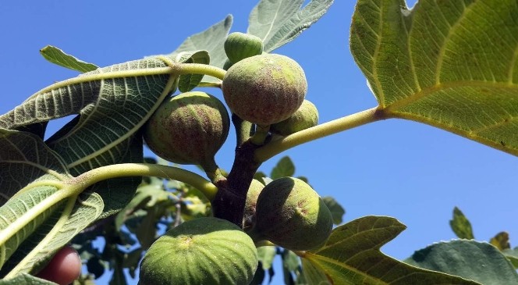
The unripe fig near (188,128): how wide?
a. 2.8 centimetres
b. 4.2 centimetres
b

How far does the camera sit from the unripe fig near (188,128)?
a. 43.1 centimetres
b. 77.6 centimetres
a

